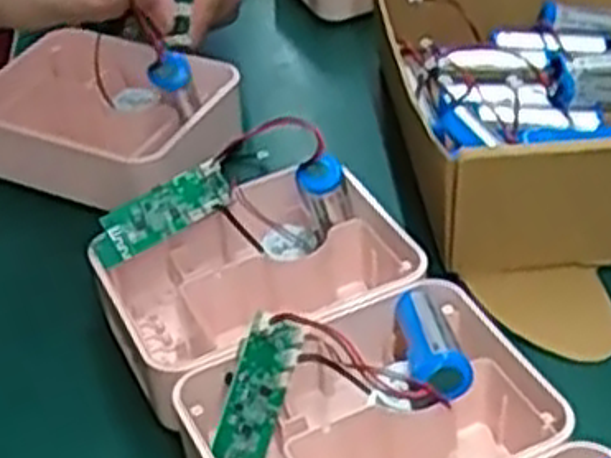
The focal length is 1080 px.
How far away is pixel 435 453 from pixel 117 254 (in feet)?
0.540

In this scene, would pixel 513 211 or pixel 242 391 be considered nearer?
pixel 242 391

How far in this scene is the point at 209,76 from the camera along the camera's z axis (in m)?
0.567

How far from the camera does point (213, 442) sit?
0.406 meters

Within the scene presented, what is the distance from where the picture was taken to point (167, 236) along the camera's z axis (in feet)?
1.589

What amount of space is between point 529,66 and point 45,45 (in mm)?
273

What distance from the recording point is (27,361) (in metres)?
0.484

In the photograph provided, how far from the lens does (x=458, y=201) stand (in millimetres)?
484

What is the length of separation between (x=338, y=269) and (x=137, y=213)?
3.62 inches

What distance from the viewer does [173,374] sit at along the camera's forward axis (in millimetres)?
417

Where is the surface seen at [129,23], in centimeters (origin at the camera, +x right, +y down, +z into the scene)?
(-9.9, -11.4, 60.9)

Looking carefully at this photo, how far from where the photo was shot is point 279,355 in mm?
420

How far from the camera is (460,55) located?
0.609m

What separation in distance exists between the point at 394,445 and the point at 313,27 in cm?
36.3

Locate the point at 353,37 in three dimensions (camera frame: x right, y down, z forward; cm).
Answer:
(3.0, -12.2, 69.5)

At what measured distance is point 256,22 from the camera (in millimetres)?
694

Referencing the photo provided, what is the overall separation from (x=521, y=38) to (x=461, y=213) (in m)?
0.188

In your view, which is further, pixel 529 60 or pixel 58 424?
pixel 529 60

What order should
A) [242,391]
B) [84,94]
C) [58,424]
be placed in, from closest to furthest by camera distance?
[242,391] < [58,424] < [84,94]

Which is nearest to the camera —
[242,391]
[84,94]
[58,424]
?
[242,391]

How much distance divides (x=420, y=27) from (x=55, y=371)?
277mm

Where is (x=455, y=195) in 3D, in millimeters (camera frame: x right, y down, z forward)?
(66, -15, 479)
